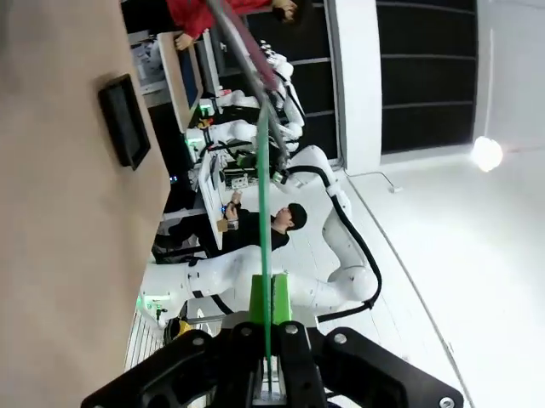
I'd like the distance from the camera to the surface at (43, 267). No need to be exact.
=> 1 foot
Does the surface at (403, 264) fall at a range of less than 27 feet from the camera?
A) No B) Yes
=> B)
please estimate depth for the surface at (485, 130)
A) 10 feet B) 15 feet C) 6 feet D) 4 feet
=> B)
